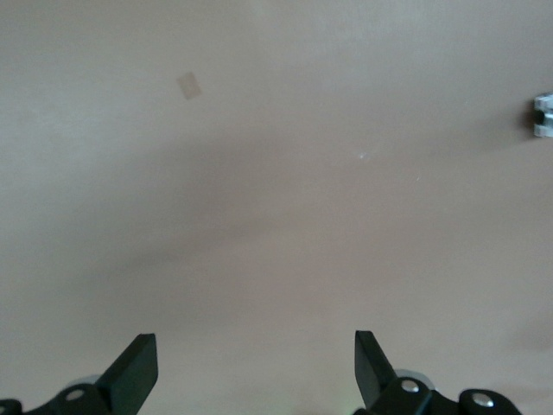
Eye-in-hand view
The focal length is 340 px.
1. Distance of point (44, 325) relative to point (165, 135)? (in inches) Roughly is fine. Digits only.
16
2. What's the distance to point (417, 156) from the camera position? (in inches) Roughly is fine. Digits only.
18
3. Is it the case that point (219, 51) lies farther from the camera than point (158, 325)?
No.
4. Find the distance between point (391, 249) and the camera. (in inches) Roughly is fine. Digits only.
20
5. please estimate depth for point (165, 135)
(in inches) Roughly is fine. Digits only.
18
6. Need depth of point (22, 392) from the camera. (in inches) Roughly is fine. Digits only.
24
7. Please estimate how far point (219, 51) lies from point (158, 325). (in inches) Roughly is fine. Digits only.
17
8. Please report the distance between the lens and point (44, 325). (in inches) Roughly is fine. Digits only.
22
